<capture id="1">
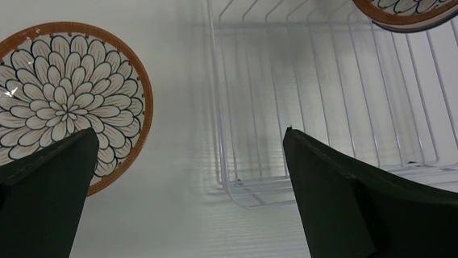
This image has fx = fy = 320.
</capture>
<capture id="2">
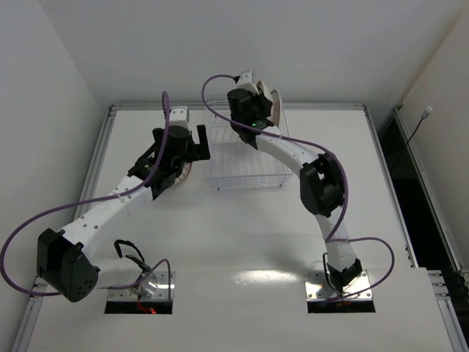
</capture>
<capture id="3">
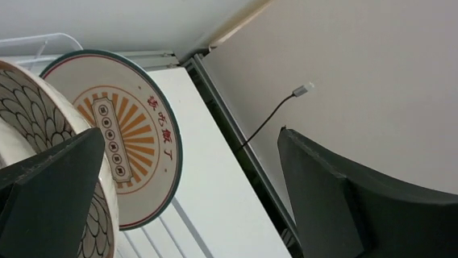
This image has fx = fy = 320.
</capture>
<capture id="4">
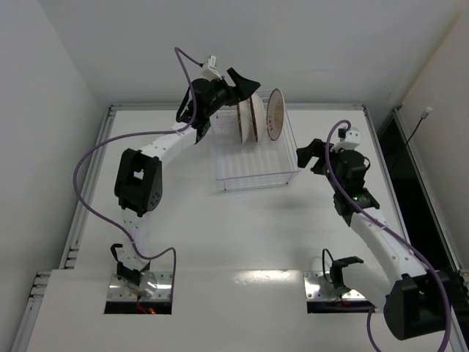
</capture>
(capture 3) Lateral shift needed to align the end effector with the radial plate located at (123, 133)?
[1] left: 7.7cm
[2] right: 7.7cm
1
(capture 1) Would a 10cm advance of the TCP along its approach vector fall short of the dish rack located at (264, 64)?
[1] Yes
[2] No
1
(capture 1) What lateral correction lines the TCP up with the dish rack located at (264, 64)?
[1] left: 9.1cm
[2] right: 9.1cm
2
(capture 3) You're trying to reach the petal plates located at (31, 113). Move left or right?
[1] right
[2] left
2
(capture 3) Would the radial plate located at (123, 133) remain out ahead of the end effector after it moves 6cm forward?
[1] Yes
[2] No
1
